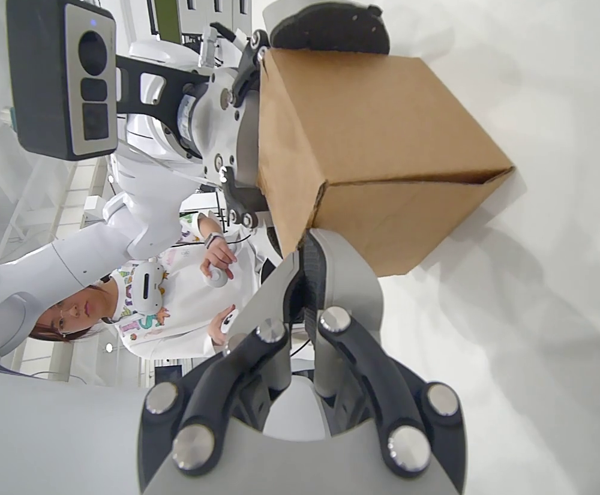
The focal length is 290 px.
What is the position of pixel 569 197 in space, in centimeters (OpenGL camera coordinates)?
(8.8, 1.7, -8.3)

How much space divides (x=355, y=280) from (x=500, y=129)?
0.272ft

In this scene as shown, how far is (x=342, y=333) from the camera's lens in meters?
0.08

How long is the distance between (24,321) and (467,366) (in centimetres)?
61.0

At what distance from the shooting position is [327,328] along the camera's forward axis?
81 millimetres

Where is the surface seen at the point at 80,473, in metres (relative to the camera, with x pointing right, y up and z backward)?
(-0.251, -0.257, -0.315)

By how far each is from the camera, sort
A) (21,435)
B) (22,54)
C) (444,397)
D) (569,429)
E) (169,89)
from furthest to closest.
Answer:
(21,435), (169,89), (22,54), (569,429), (444,397)

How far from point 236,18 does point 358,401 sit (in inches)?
61.24

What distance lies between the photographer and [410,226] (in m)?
0.12

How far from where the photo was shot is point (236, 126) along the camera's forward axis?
0.17 m

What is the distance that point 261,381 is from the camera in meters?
0.08

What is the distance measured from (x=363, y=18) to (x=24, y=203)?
6.12 m

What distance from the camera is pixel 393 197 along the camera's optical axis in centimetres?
9.9

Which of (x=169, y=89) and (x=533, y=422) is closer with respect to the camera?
(x=533, y=422)

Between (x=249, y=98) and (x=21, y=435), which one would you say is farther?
(x=21, y=435)

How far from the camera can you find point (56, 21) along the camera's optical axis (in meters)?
0.11

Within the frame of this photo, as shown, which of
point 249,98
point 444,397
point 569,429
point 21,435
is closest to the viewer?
point 444,397

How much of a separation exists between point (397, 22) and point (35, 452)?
514mm

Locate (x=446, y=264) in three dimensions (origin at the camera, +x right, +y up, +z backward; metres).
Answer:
(0.076, -0.008, -0.143)

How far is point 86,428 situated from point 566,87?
51.7 centimetres

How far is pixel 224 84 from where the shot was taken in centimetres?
17.4

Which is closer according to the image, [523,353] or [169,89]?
[523,353]

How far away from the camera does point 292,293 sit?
0.349 ft
